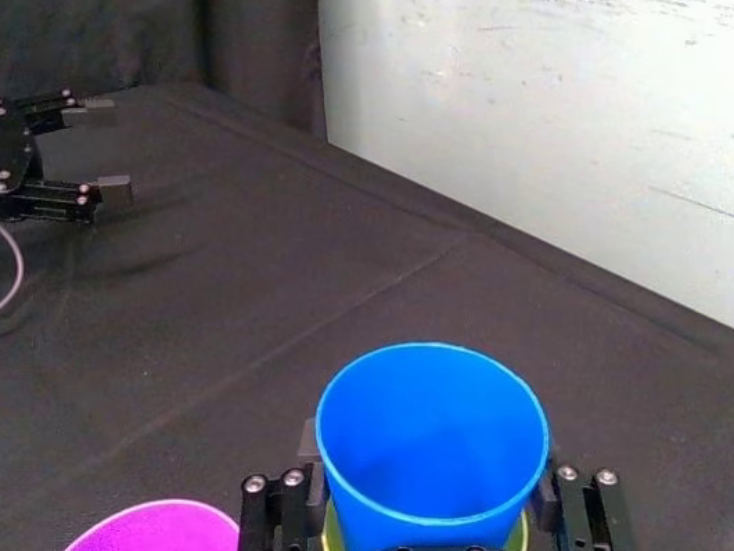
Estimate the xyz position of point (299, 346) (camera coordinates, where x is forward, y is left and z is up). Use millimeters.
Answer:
(350, 43, -46)

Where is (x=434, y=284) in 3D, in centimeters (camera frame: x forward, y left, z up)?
(40.1, -5.0, -0.7)

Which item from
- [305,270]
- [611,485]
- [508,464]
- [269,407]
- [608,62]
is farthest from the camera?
[608,62]

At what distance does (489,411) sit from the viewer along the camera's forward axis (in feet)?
0.57

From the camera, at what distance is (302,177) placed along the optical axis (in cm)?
55.1

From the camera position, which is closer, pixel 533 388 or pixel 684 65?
pixel 533 388

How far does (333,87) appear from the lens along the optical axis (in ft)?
3.37

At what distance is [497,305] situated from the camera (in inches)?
14.91

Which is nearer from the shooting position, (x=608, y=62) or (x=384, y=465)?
(x=384, y=465)

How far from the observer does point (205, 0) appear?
2.628ft

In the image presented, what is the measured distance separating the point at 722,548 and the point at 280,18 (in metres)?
0.85

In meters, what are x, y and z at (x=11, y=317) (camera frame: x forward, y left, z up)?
(0.381, 0.244, -0.029)

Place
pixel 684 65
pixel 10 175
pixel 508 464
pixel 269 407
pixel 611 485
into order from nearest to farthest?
pixel 611 485, pixel 508 464, pixel 269 407, pixel 10 175, pixel 684 65

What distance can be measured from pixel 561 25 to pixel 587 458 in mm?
541

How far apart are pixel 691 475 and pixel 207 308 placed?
311 millimetres

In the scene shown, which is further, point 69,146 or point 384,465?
point 69,146

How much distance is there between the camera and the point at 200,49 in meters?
0.82

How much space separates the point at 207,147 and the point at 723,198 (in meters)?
0.56

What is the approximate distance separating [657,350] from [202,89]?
690mm

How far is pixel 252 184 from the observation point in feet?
1.78

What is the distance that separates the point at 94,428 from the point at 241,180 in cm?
30.6

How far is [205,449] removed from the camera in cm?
28.7

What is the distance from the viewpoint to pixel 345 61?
96.6 cm
